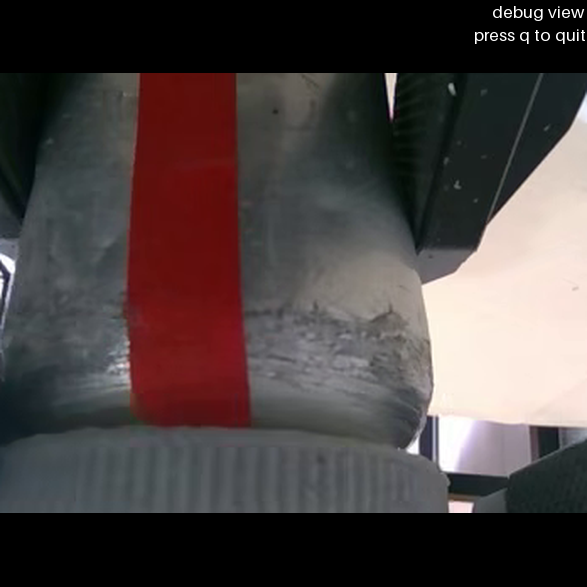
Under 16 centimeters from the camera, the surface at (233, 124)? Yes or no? Yes
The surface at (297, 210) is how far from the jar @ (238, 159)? About 0.8 centimeters
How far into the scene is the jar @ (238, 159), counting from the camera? About 6.5 centimeters
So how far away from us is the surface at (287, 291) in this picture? About 6.1 centimeters
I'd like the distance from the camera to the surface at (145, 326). About 5.9 centimeters
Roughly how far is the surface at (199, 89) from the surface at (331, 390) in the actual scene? About 3.3 centimeters
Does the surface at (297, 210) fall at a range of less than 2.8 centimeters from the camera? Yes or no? No
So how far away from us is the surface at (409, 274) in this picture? About 7.2 centimeters
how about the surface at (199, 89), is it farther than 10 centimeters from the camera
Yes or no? No
